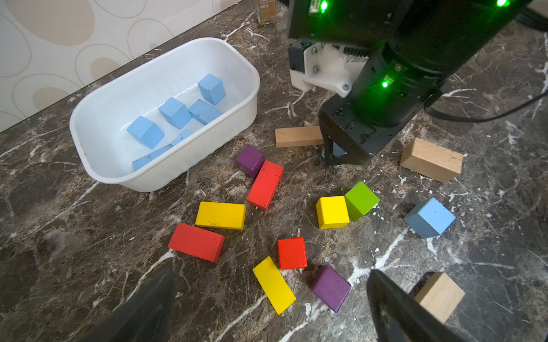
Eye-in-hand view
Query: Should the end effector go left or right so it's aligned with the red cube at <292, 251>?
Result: Right
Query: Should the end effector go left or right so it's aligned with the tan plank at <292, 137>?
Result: Right
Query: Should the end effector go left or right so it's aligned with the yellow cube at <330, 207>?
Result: Right
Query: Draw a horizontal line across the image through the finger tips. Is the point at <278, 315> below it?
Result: Yes
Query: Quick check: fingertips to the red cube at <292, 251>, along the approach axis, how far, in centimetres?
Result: Approximately 8.7 centimetres
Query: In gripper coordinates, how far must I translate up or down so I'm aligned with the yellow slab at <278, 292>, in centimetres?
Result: Down 11.7 centimetres
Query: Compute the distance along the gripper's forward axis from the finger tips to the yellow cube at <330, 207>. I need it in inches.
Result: Approximately 4.8 inches
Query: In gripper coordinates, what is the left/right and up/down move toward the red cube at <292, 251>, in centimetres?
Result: Right 2.2 centimetres, down 8.0 centimetres
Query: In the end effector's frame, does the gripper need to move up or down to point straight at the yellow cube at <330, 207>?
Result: Down
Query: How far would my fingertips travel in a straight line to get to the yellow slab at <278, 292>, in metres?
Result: Approximately 0.135 metres
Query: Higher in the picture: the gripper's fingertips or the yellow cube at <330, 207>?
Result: The yellow cube at <330, 207>
